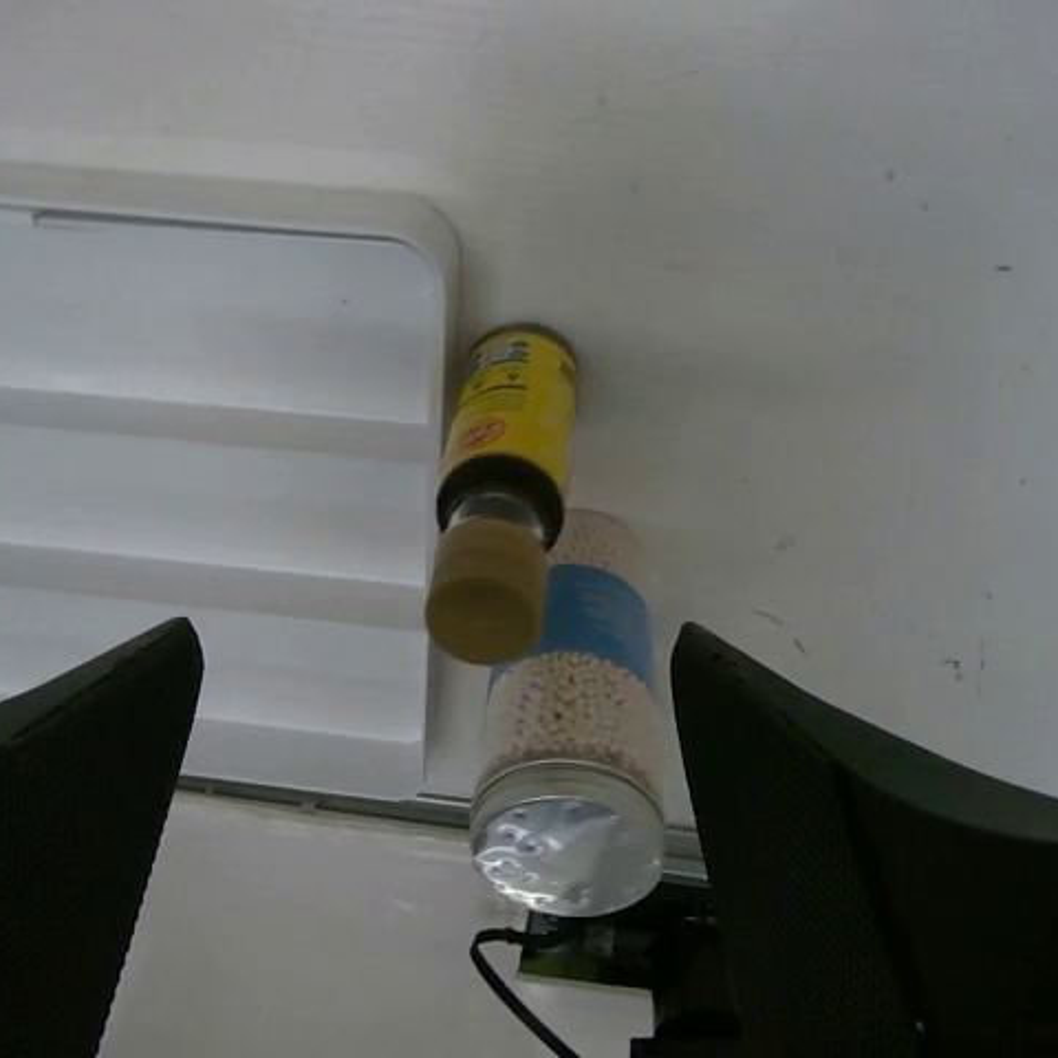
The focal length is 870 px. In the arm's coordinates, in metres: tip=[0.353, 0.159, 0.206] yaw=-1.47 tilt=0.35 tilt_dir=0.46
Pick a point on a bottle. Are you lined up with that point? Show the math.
Bottle: pixel (501, 501)
Spot straight below the gripper: (524, 306)
Error right in the picture ≈ 0.005 m (measured in the arm's xy plane; from this camera angle, the point appears left of the landing spot)
Error up in the picture ≈ -0.015 m
Picture right, in the arm's axes = (cos(yaw), sin(yaw)) = (cos(-1.47), sin(-1.47)) = (0.101, -0.995)
Picture up, in the arm's axes = (-sin(yaw), cos(yaw)) = (0.995, 0.101)
Move = error right × picture right + error up × picture up = 0.005 × (0.101, -0.995) + (-0.015) × (0.995, 0.101) = (-0.014, -0.006) m
Goal = tip + move = (0.353, 0.159) + (-0.014, -0.006) = (0.339, 0.153) m
Distance to move = √((-0.014)² + (-0.006)²) = 0.015 m
Lined up (within 0.02 m)? 0.015 < 0.02, so yes
